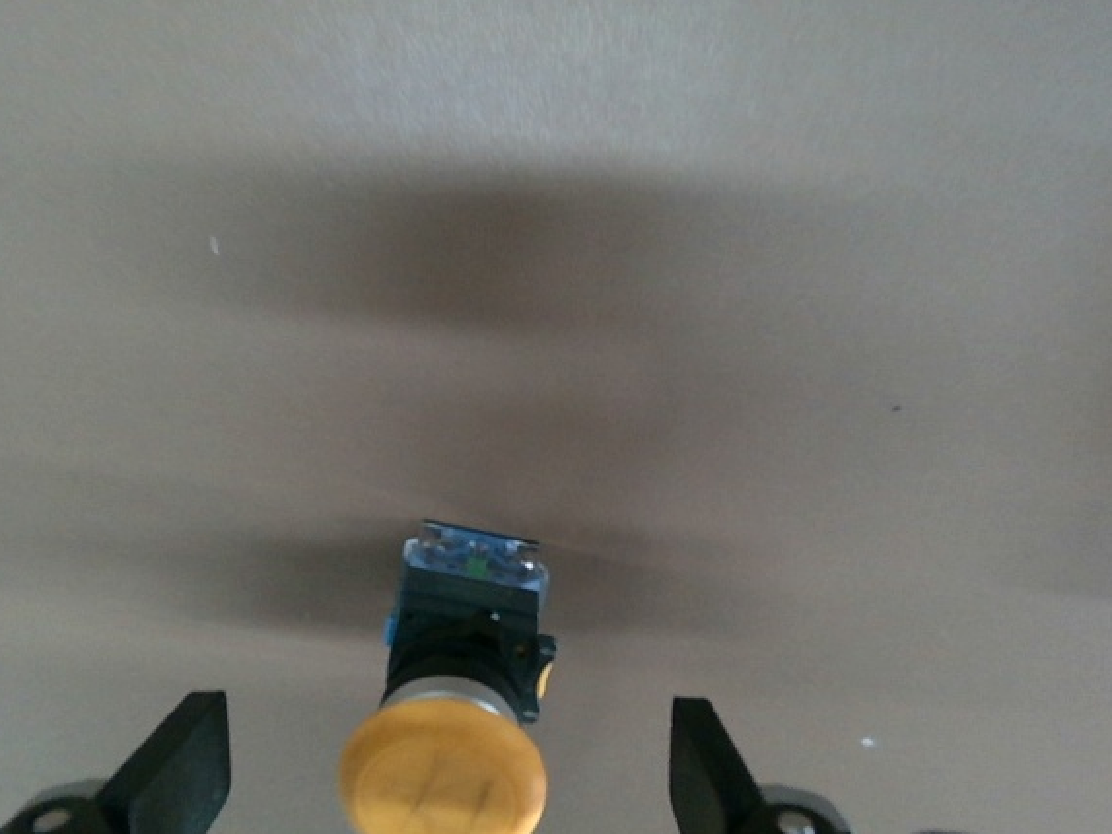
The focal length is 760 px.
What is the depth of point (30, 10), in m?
0.16
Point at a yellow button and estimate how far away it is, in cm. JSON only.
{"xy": [444, 788], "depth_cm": 13.5}
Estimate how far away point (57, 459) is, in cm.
20.0
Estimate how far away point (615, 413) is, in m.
0.19
